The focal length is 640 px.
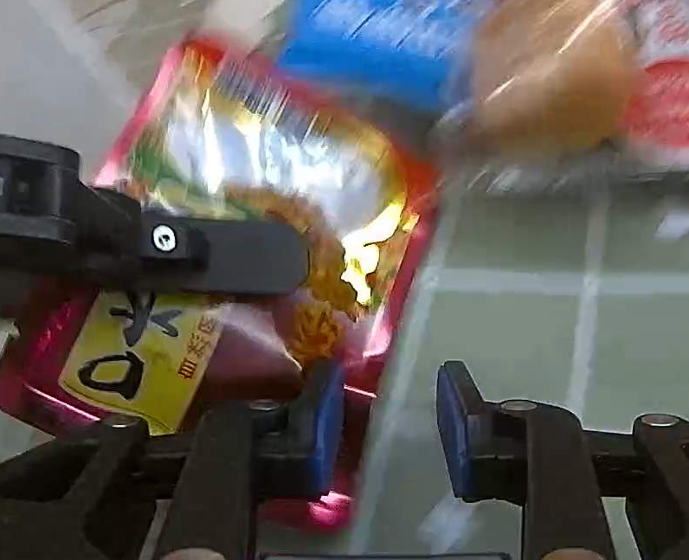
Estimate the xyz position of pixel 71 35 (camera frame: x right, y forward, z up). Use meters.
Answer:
(-0.134, 0.277, 0.114)

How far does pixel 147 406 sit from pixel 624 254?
13.7 cm

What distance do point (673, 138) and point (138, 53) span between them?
12.99 inches

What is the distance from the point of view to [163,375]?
0.14 meters

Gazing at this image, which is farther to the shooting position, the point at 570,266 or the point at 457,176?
the point at 457,176

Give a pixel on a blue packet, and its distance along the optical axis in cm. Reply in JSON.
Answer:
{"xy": [376, 28], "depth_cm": 24.7}

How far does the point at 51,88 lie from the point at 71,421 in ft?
0.68

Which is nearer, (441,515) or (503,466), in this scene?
(503,466)

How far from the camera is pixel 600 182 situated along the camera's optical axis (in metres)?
0.19

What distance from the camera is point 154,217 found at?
13.0 centimetres

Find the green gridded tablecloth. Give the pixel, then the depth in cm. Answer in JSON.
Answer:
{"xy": [678, 330], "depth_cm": 15.8}

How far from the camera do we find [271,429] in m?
0.10

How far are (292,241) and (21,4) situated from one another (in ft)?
0.73

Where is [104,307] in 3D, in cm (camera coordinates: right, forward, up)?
(-5.4, 13.9, -0.7)

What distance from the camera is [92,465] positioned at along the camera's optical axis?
0.264ft

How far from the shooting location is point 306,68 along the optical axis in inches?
9.68

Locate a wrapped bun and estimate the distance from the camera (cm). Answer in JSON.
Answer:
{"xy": [548, 61], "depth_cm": 17.3}

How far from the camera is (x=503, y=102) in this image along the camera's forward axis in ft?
0.58

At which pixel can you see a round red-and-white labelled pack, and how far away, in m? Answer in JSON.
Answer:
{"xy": [686, 96], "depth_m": 0.183}

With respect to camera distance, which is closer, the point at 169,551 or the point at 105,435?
the point at 169,551

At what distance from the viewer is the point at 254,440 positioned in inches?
3.59
